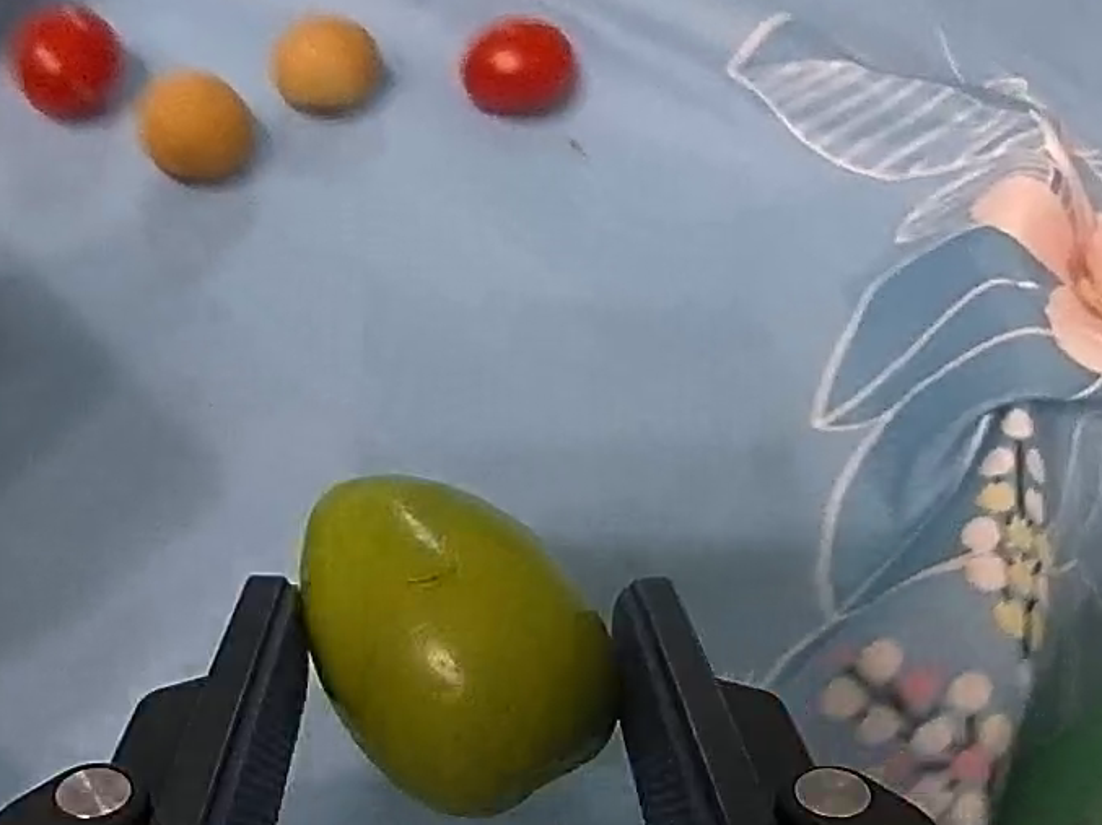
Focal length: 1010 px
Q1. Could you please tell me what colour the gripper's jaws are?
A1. Black or dark grey

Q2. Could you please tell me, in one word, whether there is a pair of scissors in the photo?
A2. No

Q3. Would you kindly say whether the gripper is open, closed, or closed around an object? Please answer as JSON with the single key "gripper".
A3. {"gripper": "closed around an object"}

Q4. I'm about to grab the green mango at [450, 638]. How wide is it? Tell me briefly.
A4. 3 cm or so.

